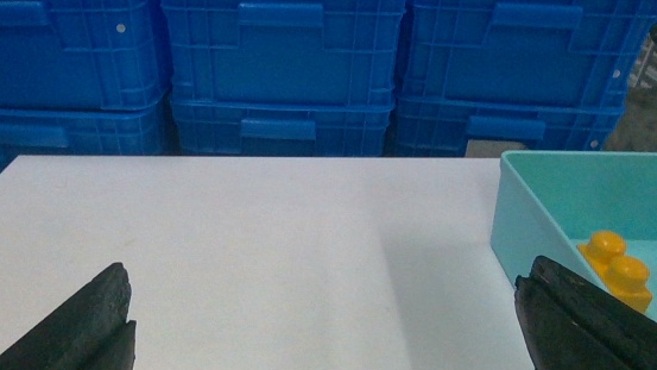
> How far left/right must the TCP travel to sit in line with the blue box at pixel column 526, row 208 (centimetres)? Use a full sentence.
The lateral move that lines the hand up with the blue box at pixel column 526, row 208 is 18.9 centimetres right.
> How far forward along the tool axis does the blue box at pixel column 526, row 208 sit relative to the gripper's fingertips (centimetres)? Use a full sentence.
Along the gripper's pointing direction, the blue box at pixel column 526, row 208 lies ahead of the fingertips by 24.3 centimetres.
